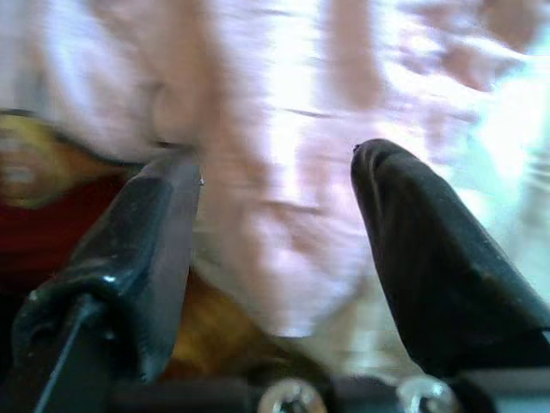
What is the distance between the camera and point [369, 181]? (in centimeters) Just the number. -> 8.7
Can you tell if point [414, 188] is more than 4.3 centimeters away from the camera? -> yes
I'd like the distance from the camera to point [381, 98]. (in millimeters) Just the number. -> 179
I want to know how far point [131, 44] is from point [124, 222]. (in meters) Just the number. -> 0.192
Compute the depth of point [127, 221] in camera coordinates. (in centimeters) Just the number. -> 6.1
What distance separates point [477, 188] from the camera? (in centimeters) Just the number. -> 19.9
